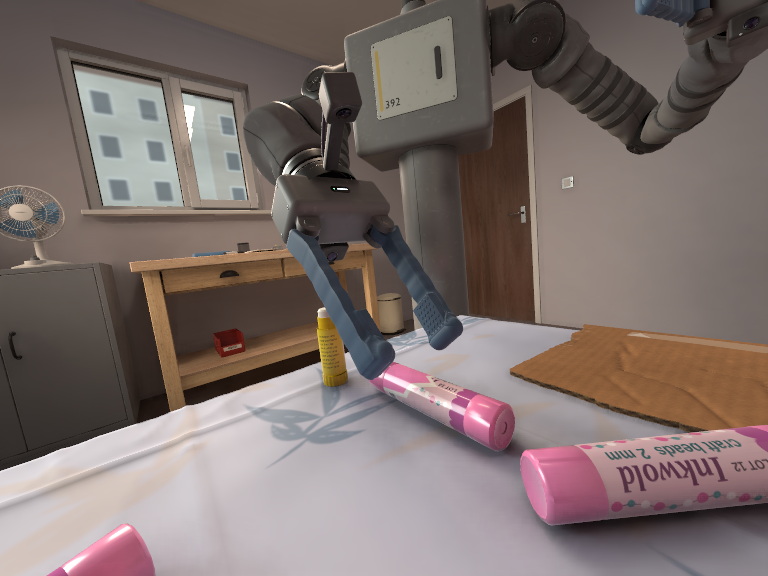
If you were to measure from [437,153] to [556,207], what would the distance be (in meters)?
2.221

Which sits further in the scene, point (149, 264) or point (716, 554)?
point (149, 264)

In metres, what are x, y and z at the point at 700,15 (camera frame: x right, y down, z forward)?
(0.347, -0.299, 0.318)

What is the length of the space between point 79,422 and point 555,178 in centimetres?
345.4

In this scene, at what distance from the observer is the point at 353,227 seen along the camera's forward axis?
0.886 feet

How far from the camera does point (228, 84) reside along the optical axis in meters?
2.235

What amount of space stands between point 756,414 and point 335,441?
242 mm

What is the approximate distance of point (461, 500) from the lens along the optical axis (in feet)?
0.438

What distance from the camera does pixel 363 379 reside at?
0.901 ft

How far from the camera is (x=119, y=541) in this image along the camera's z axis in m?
0.102

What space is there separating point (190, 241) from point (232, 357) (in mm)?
909

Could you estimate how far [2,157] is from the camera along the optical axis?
1548mm

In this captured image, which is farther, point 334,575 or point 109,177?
point 109,177

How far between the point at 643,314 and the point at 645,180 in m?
0.932

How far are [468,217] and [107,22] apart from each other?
3047 mm

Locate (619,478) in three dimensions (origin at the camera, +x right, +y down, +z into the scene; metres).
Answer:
(0.090, 0.072, 0.111)

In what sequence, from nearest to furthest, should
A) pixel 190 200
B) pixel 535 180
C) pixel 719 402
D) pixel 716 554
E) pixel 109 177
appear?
pixel 716 554 → pixel 719 402 → pixel 190 200 → pixel 535 180 → pixel 109 177

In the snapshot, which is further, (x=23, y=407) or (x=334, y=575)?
(x=23, y=407)

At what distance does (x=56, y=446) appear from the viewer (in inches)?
54.80

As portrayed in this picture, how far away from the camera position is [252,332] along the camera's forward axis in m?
2.335

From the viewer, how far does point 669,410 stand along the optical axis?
0.572 feet

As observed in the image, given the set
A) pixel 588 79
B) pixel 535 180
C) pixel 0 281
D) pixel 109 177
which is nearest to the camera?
pixel 588 79

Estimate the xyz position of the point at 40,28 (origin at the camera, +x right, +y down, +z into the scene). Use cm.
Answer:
(-190.9, -144.2, 161.4)
